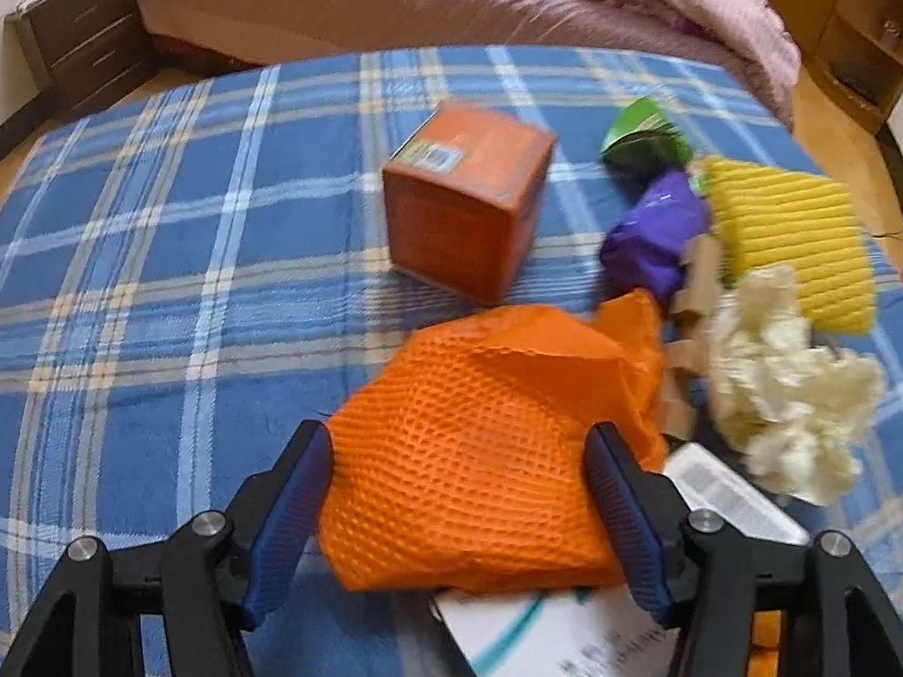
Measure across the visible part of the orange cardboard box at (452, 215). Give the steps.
Actual size ≈ 6.5 cm
Edge pixels: (426, 281), (495, 110)
Size in the image = √((495 - 426)² + (281 - 110)²) = 184 px
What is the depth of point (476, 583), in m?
0.096
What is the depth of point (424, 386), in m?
0.120
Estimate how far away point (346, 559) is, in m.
0.095
